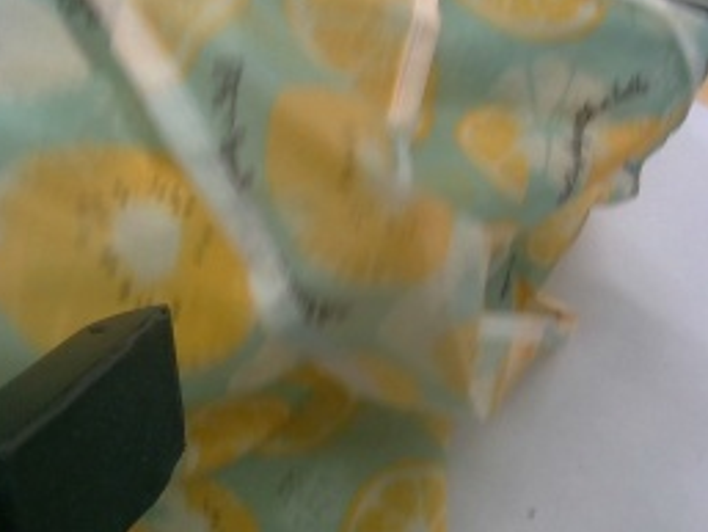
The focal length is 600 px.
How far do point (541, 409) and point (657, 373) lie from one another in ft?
0.171

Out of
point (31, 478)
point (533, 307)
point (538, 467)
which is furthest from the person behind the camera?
point (533, 307)

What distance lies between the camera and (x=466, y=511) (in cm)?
20.7

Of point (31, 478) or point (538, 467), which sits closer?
point (31, 478)

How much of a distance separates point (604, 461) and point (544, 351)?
0.053 metres

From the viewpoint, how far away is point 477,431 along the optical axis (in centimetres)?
22.9

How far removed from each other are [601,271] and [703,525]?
0.119 m

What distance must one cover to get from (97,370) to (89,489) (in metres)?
0.013

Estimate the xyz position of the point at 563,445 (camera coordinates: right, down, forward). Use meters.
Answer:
(0.080, 0.069, 0.220)

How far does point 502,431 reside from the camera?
228 millimetres

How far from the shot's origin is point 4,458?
0.183ft

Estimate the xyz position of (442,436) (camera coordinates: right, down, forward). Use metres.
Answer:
(0.033, 0.063, 0.217)

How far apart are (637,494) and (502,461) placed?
0.049m

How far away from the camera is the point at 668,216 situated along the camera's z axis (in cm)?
29.0

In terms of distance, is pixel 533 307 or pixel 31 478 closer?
pixel 31 478

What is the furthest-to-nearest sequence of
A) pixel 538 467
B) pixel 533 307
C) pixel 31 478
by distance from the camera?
pixel 533 307, pixel 538 467, pixel 31 478

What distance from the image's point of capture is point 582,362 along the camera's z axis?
24.3cm

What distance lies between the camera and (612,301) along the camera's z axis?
26.2cm

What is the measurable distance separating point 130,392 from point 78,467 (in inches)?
0.50

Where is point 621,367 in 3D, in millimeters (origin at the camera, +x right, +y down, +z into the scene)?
(112, 43, 239)

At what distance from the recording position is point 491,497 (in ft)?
0.687

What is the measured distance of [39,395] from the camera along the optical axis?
66 mm
